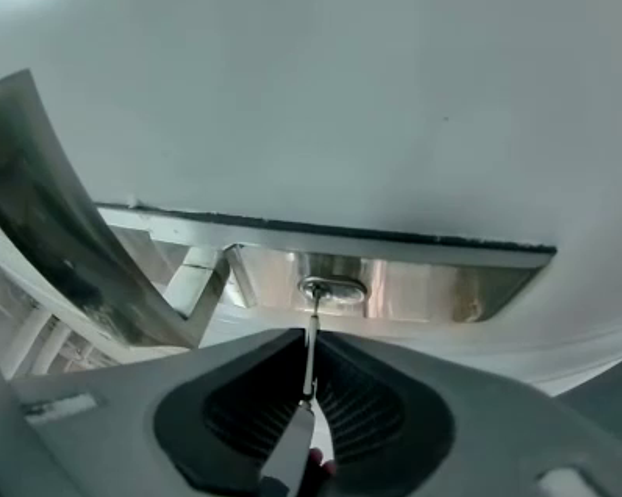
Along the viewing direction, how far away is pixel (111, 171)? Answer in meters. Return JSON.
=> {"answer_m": 0.095}
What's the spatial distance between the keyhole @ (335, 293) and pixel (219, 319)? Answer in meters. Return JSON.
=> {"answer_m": 0.122}
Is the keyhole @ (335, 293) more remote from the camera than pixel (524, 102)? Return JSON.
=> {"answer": true}
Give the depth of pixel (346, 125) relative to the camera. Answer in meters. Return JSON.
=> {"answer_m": 0.066}
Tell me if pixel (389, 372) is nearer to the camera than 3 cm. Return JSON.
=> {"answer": false}
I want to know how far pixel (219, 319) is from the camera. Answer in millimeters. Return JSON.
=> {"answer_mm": 201}
